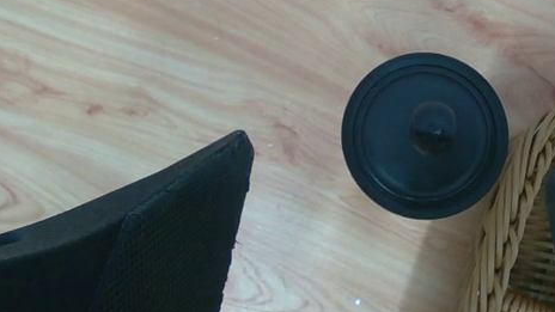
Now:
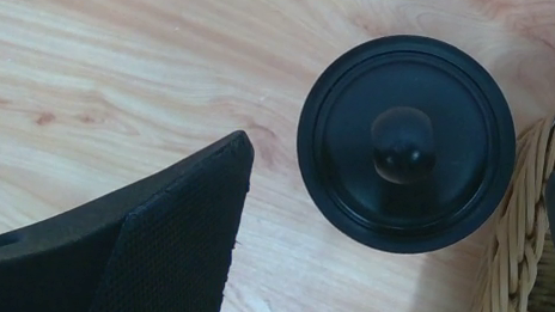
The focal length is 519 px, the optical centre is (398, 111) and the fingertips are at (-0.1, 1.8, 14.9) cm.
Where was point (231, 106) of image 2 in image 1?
[260, 108]
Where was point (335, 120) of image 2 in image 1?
[372, 115]
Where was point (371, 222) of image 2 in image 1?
[397, 195]
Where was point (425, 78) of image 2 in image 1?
[442, 86]
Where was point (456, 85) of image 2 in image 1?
[465, 92]
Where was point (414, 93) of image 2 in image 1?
[435, 96]
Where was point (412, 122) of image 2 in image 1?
[442, 112]
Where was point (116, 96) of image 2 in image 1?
[159, 93]
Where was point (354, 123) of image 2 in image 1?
[388, 117]
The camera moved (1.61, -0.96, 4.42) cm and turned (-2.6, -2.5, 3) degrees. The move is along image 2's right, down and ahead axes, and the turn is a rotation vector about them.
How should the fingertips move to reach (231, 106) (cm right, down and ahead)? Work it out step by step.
Match in image 1: (260, 108)
Lens distortion: small
Corrected for the turn = (260, 108) rotated by (2.6, 2.5, -3) degrees = (283, 91)
Shift in x = 283 − 231 = 52 px
Pixels from centre = 283 − 398 = -115 px
Depth = (focal length × move right − pixels from centre × move ahead) ÷ shift = (519 × 1.61 − (-115) × 4.42) ÷ 52 = (835.59 − (-508.3)) ÷ 52 = 1343.89 ÷ 52 = 25.8 cm
Right of the camera = (x − centre x) × depth ÷ focal length = (231 − 398) × 25.8 ÷ 519 = -8.3 cm
Down from the camera = (y − centre y) × depth ÷ focal length = (106 − 111) × 25.8 ÷ 519 = -0.2 cm
Offset = (right, down, depth) − fingertips = (-8.3, -0.2, 25.8) − (-0.1, 1.8, 14.9) = (-8.2, -2.0, 10.9) cm
Would closing now pinch that exact spot? no
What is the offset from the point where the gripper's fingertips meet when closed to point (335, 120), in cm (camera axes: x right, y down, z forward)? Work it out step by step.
Match in image 1: (372, 115)
Lens distortion: small
Corrected for the turn = (372, 115) rotated by (2.6, 2.5, -3) degrees = (394, 92)
Shift in x = 394 − 335 = 59 px
Pixels from centre = 394 − 398 = -4 px
Depth = (focal length × move right − pixels from centre × move ahead) ÷ shift = (519 × 1.61 − (-4) × 4.42) ÷ 59 = (835.59 − (-17.68)) ÷ 59 = 853.27 ÷ 59 = 14.5 cm
Right of the camera = (x − centre x) × depth ÷ focal length = (335 − 398) × 14.5 ÷ 519 = -1.8 cm
Down from the camera = (y − centre y) × depth ÷ focal length = (120 − 111) × 14.5 ÷ 519 = 0.3 cm
Offset = (right, down, depth) − fingertips = (-1.8, 0.3, 14.5) − (-0.1, 1.8, 14.9) = (-1.7, -1.5, -0.4) cm
Would closing now pinch that exact spot? maybe
